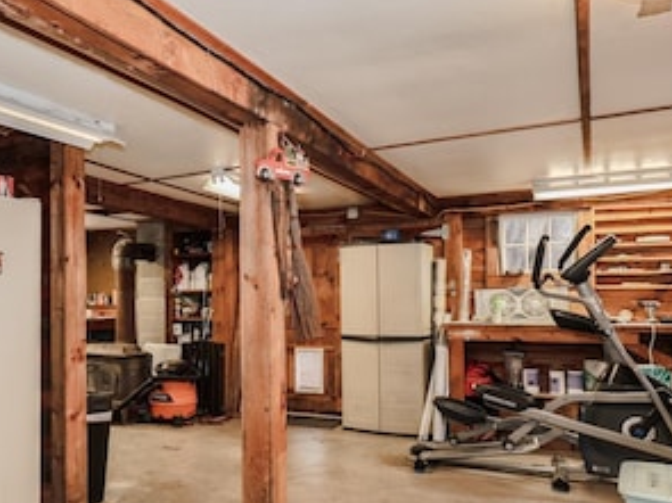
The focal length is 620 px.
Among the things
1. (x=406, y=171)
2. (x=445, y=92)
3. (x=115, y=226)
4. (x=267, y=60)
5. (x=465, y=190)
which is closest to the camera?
(x=267, y=60)

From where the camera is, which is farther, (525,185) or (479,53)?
(525,185)

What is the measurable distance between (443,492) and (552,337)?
182 centimetres

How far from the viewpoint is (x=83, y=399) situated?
348 cm

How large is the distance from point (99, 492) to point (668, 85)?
3807 millimetres

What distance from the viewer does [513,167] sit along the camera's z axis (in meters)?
5.07

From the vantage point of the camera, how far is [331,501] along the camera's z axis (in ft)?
12.8

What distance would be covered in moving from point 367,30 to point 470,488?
3197 millimetres

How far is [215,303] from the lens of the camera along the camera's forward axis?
6.87m

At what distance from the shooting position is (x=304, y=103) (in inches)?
129

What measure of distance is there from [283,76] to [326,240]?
14.0ft

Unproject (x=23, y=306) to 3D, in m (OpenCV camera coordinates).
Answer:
(-1.71, 0.30, 3.17)

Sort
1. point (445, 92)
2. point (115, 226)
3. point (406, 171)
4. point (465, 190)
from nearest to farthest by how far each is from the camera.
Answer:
1. point (445, 92)
2. point (406, 171)
3. point (465, 190)
4. point (115, 226)

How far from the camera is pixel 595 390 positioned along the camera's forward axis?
447 cm

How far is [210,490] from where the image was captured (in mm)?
4012

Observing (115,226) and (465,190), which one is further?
(115,226)

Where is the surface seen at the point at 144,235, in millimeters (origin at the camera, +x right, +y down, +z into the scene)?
(-2250, -180, 7022)

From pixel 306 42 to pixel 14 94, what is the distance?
1372mm

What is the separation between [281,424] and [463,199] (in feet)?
12.8

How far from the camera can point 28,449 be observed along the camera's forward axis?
3.14m

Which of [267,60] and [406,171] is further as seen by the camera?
[406,171]

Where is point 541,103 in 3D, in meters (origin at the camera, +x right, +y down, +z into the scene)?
(1.02, -0.75, 3.52)

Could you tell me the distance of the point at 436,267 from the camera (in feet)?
21.0
